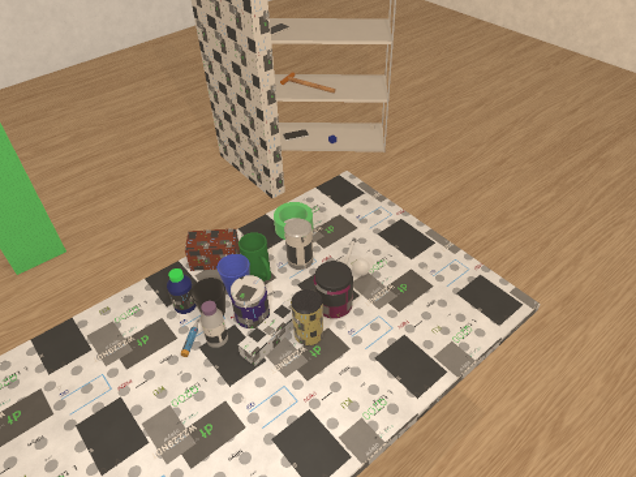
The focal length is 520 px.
Can you tell how far the can at x=308, y=317 is from the camera, in m?
=> 1.08
Depth to the box at x=210, y=248, please. Use m.
=> 1.28
I need to know if the spot at pixel x=532, y=329 is closer than 3.2 meters to the camera. (Y/N)
=> Y
How far is the jar at x=334, y=288 from where the picture was taken, in m?
=> 1.14
Compute the depth of the bottle at x=213, y=325 in camera coordinates. Use m.
=> 1.11
Give me the depth of the spot at pixel x=369, y=269. Use m.
=> 1.29
